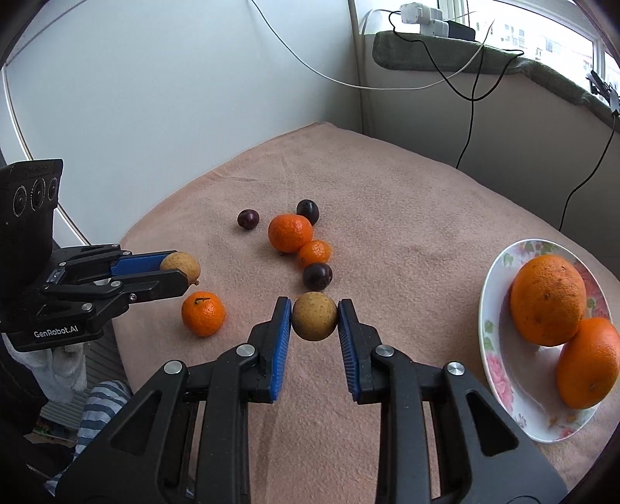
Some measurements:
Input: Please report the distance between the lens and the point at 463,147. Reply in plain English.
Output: The depth of the point at 463,147 is 0.349 m.
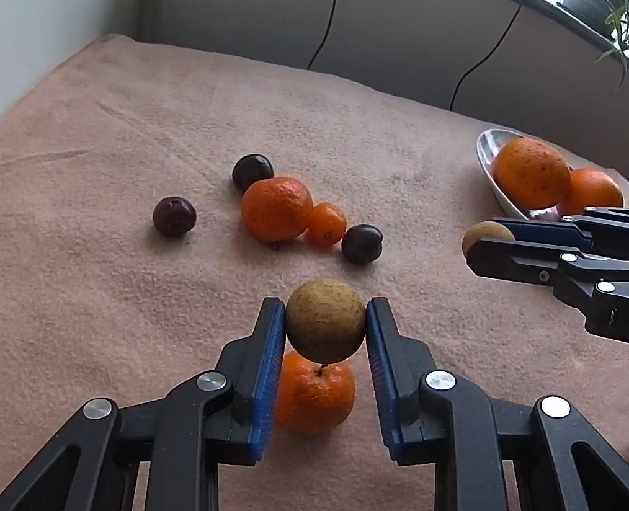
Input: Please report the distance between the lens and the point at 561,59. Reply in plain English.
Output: The depth of the point at 561,59 is 0.488 m.
